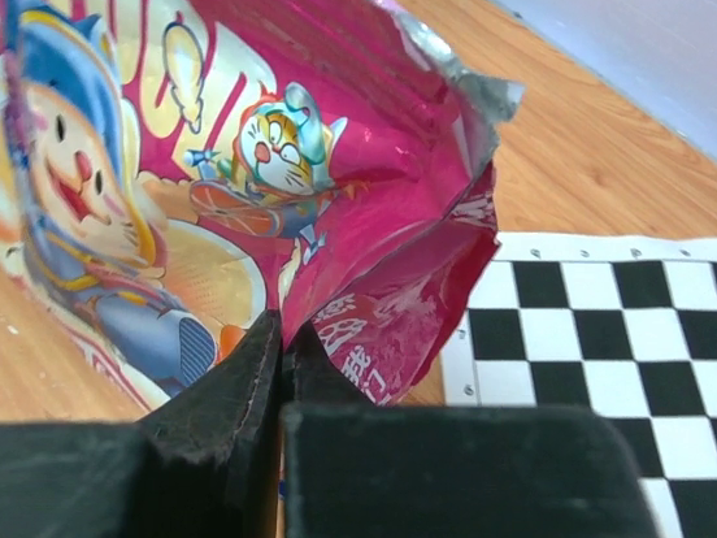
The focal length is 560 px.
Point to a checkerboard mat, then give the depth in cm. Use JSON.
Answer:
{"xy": [699, 341], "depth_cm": 40.2}

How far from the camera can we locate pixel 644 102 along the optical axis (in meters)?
0.496

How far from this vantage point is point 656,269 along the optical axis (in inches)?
16.58

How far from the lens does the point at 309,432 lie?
0.113 feet

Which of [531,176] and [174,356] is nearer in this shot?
[174,356]

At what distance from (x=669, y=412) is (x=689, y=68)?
0.277 m

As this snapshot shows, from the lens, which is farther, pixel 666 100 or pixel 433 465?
pixel 666 100

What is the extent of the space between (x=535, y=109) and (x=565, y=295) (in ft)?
0.555

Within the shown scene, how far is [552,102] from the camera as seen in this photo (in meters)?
0.485

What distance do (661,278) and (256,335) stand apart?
0.382 m

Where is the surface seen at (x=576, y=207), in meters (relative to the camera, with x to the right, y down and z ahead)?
(0.165, -0.047, 0.440)

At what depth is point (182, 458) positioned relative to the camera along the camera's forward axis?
1.69 inches

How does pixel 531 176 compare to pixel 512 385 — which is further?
pixel 531 176

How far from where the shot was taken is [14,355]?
0.335m

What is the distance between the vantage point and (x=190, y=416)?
0.077 meters

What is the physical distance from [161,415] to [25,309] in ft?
1.078

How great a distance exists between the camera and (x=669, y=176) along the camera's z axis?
465mm

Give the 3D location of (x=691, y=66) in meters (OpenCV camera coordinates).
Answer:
(0.265, -0.162, 0.464)
